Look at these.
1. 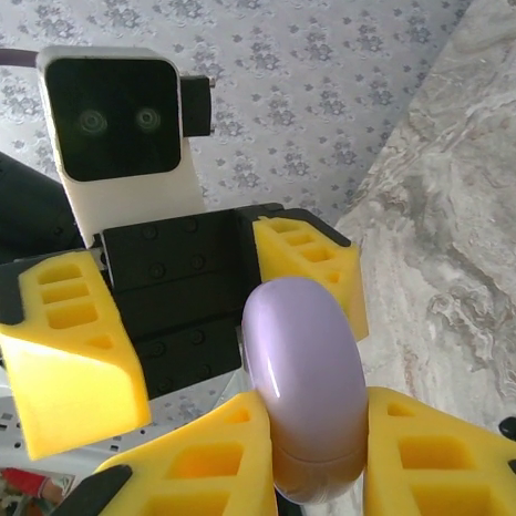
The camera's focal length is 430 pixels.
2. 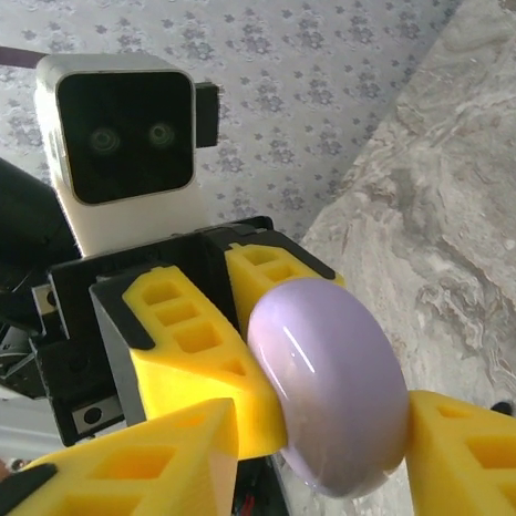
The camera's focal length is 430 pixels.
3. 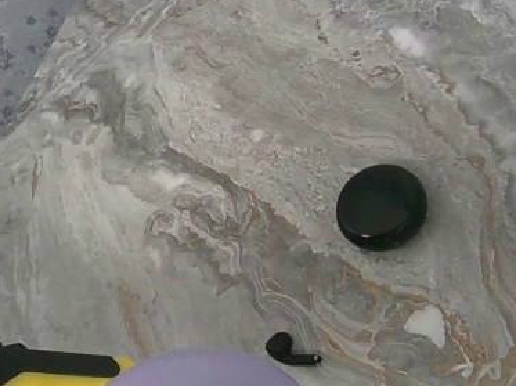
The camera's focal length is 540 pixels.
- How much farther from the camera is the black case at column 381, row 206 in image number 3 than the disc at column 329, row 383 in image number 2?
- 8.2 inches
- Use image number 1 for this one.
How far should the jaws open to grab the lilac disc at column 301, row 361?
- 0.8 inches
